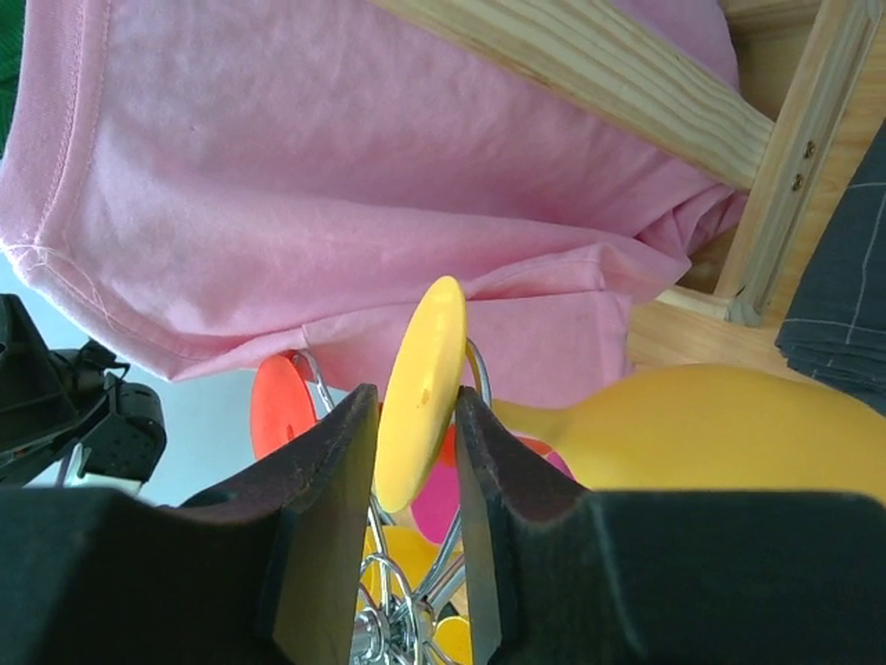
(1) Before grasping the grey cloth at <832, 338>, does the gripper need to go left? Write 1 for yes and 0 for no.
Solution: 0
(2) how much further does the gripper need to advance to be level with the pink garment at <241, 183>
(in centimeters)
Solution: 11.3cm
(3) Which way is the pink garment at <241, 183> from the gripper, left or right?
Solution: left
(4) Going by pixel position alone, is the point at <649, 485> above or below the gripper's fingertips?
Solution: below
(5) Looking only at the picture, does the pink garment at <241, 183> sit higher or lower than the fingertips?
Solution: higher
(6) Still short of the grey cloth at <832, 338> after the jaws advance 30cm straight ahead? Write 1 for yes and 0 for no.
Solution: 0
